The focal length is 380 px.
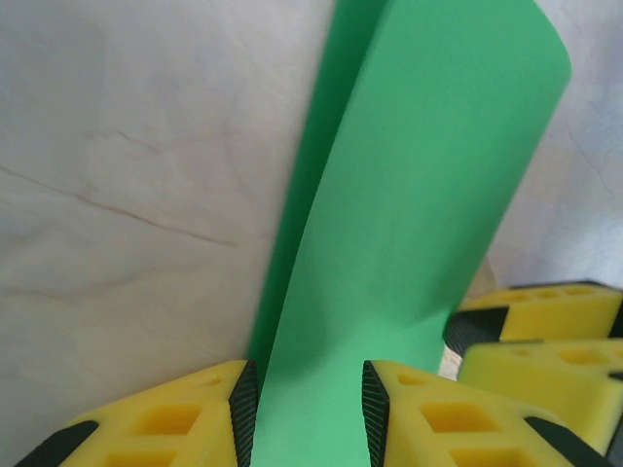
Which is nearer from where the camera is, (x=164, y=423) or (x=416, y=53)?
(x=164, y=423)

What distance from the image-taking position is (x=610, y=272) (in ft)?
0.92

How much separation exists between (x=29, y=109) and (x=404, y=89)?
0.08 m

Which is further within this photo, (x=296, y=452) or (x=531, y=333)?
(x=531, y=333)

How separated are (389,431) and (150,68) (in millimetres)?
75

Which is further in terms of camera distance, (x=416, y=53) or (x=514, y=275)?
(x=514, y=275)

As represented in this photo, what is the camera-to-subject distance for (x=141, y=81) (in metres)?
0.06

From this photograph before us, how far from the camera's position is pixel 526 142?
14.4 cm

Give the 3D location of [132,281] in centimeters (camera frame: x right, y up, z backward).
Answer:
(-3.3, -0.9, -7.2)

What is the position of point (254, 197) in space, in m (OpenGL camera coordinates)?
(-0.011, 0.008, -0.082)

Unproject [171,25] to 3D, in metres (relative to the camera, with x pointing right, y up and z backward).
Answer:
(-0.022, 0.035, -0.063)

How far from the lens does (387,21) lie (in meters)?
0.09

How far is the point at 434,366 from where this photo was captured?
0.507ft

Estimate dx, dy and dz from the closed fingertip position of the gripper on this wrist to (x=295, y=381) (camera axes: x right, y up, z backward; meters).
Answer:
(-0.004, -0.006, -0.013)

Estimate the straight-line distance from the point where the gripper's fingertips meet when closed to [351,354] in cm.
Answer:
2.8

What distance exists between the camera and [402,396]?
69 millimetres

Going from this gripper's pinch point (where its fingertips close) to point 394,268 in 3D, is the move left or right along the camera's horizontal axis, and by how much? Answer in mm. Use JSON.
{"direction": "right", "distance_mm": 26}

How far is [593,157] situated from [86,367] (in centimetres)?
23.1

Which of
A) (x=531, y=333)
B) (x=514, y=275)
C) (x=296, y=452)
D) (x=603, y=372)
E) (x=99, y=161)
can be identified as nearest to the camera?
(x=99, y=161)

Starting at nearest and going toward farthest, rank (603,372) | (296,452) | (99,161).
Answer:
(99,161) → (603,372) → (296,452)

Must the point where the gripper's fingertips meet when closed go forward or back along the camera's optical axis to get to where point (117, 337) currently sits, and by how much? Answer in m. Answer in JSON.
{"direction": "back", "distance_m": 0.020}

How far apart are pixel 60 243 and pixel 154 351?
29 millimetres

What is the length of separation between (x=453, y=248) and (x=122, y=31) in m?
0.12

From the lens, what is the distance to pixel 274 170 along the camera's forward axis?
83mm

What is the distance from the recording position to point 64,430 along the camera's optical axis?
6.0 centimetres

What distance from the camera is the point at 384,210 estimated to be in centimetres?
10.7

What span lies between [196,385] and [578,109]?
0.19 metres
